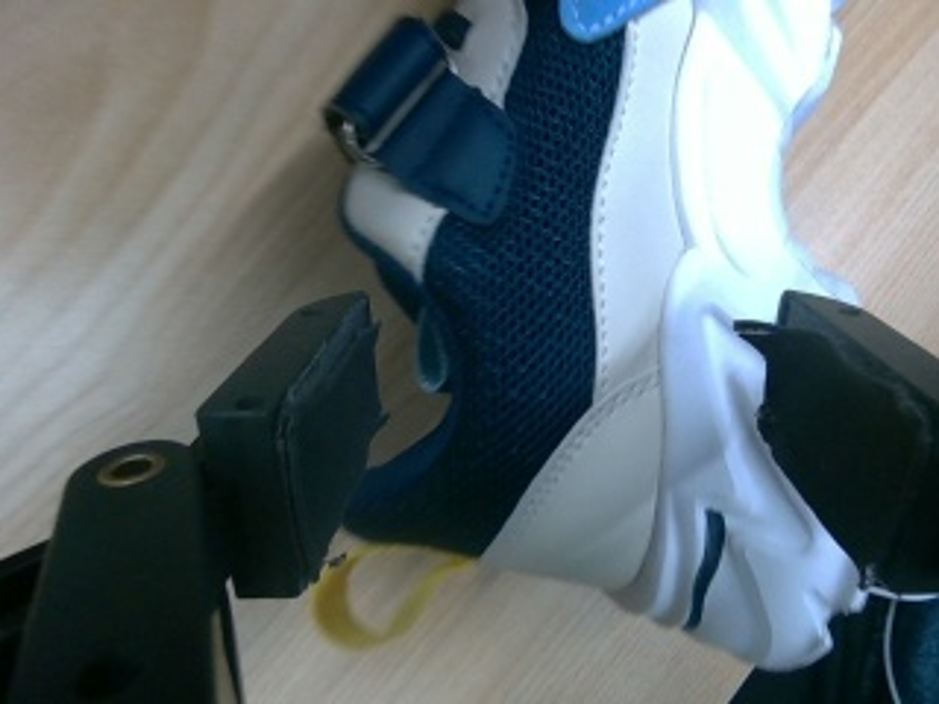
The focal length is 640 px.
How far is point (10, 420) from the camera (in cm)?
16.1
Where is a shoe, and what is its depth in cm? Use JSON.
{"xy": [564, 133], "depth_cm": 11.3}
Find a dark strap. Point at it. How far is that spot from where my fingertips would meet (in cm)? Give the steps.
Where the fingertips would meet: at (559, 324), depth ≈ 10.8 cm
Dark strap: at (412, 121), depth ≈ 11.0 cm
Ahead = object depth − fingertip depth = 11.0 − 10.8 = 0.2 cm
Right of the fingertips ≈ -2.5 cm
Down from the fingertips ≈ -3.5 cm
Straight-line distance = √(ahead² + right² + down²) = √(0.2² + (-2.5)² + (-3.5)²) = 4.3 cm
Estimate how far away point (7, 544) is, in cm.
15.9
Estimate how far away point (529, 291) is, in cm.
11.3
